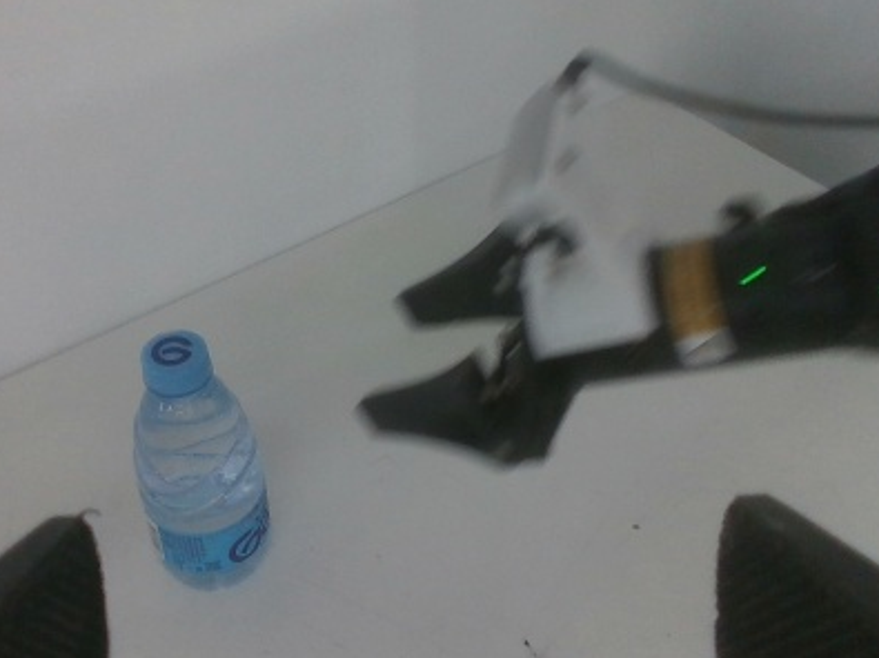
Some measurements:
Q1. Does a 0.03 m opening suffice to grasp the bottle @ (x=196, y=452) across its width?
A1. nope

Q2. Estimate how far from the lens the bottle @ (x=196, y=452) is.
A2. around 49.4 cm

